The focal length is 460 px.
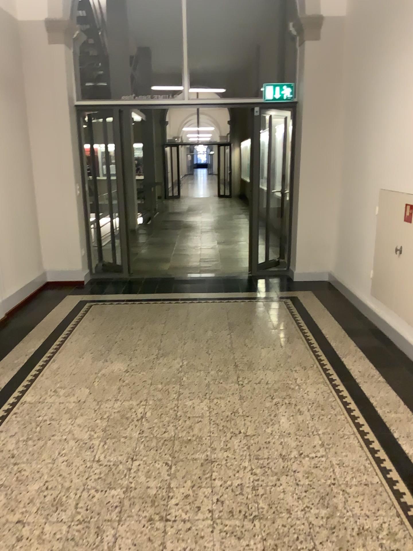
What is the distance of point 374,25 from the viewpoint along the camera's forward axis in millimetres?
4090

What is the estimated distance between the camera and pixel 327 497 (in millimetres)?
2051

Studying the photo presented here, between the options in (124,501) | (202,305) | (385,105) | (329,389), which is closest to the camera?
(124,501)

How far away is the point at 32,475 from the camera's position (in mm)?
2207

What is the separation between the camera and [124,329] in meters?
4.09

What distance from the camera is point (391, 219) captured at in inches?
154

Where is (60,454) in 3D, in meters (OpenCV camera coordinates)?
(-0.76, 0.96, 2.37)

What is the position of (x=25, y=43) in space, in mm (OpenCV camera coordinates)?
(-1923, -2420, 4867)

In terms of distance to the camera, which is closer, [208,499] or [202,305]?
[208,499]

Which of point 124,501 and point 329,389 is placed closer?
point 124,501

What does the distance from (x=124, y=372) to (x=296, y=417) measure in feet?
4.19

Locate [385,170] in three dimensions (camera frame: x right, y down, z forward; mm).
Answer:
(1573, -871, 3990)

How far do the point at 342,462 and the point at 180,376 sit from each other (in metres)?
1.29

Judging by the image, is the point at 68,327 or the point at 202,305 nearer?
the point at 68,327

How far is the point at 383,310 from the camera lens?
13.3 ft

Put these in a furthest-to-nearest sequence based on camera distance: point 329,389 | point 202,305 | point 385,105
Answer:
point 202,305 > point 385,105 > point 329,389

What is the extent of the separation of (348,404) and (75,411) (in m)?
1.68

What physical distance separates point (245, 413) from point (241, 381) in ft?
1.37

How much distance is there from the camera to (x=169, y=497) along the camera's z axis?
6.77 ft

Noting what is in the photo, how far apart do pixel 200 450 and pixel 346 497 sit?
2.47ft

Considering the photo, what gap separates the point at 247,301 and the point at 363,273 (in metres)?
1.20

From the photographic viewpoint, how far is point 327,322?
4.19 m

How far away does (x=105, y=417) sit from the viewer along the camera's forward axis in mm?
2701
